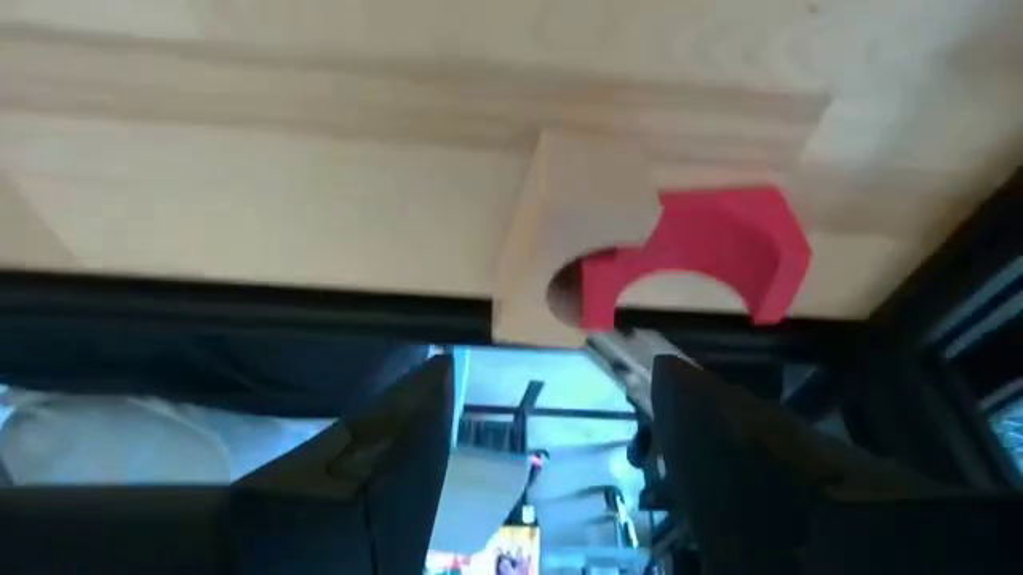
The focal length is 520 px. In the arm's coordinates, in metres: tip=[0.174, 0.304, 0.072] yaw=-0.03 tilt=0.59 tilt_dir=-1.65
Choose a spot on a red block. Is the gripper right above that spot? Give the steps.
Red block: pixel (702, 254)
Going straight down, the gripper lands at: (560, 238)
Gap right in the image: about 0.042 m
Gap up in the image: about -0.016 m
Image right, in the arm's axes = (cos(yaw), sin(yaw)) = (cos(-0.03), sin(-0.03)) = (1.000, -0.030)
Image up, in the arm's axes = (-sin(yaw), cos(yaw)) = (0.030, 1.000)
Move = gap right * image right + gap up * image up = 0.042 * (1.000, -0.030) + (-0.016) * (0.030, 1.000) = (0.042, -0.017) m
Goal = tip + move = (0.174, 0.304) + (0.042, -0.017) = (0.216, 0.287) m
Length of the move = sqrt(0.042^2 + (-0.017)^2) = 0.045 m
Lined up (within 0.02 m)? 0.045 >= 0.02, so no
